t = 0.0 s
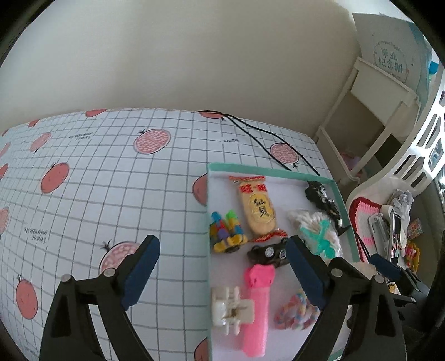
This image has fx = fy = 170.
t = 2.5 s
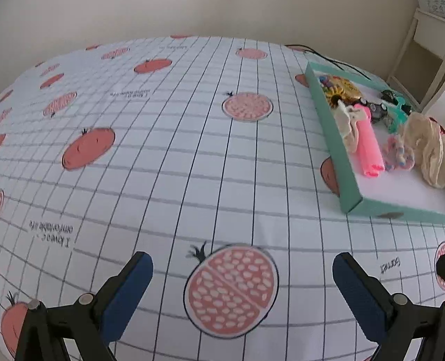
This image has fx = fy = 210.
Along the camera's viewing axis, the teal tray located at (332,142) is 211 mm out.
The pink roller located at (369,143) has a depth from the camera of 198 mm.
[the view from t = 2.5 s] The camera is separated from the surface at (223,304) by 128 mm.
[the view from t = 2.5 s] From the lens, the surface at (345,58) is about 503 mm away.
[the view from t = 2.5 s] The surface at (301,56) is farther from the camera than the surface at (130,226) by 259 mm.
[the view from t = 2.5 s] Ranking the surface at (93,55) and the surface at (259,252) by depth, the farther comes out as the surface at (93,55).
